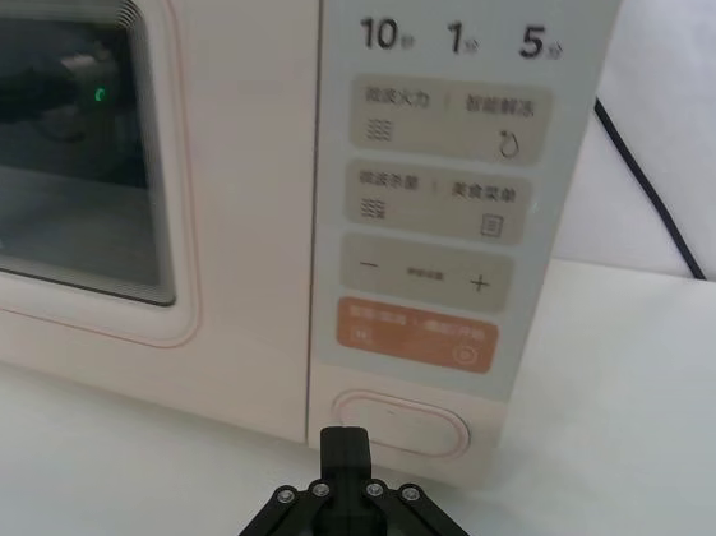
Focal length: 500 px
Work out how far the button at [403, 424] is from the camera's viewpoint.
Its depth is about 21.0 centimetres.
